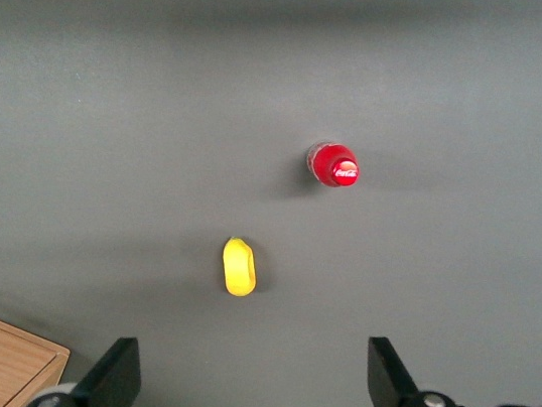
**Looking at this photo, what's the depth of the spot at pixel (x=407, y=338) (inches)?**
25.4 in.

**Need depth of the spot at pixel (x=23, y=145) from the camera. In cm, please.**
56.2 cm.

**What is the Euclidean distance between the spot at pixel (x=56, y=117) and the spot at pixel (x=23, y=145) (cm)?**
6.2 cm.

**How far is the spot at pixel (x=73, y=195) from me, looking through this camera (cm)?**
57.7 cm.

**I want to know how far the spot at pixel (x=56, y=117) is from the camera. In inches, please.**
21.9 in.

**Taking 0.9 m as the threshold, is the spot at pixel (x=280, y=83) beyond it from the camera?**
No.

